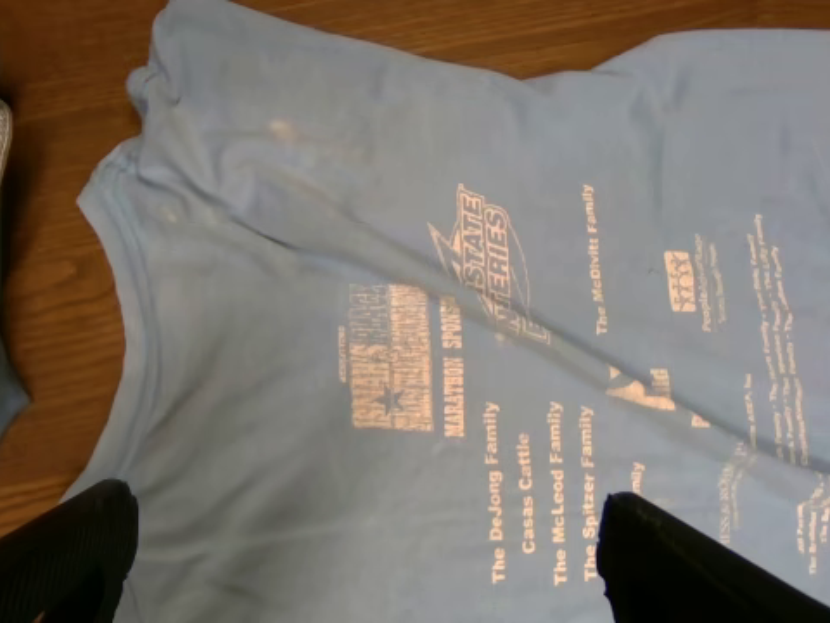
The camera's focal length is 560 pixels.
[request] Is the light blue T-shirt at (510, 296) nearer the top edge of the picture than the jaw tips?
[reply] yes
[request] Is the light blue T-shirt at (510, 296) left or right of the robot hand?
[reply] right
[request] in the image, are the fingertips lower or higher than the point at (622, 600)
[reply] higher
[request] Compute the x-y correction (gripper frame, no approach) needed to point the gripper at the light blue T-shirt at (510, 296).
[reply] right: 0.089 m, down: 0.076 m
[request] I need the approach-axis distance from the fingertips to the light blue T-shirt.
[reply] 0.256 m
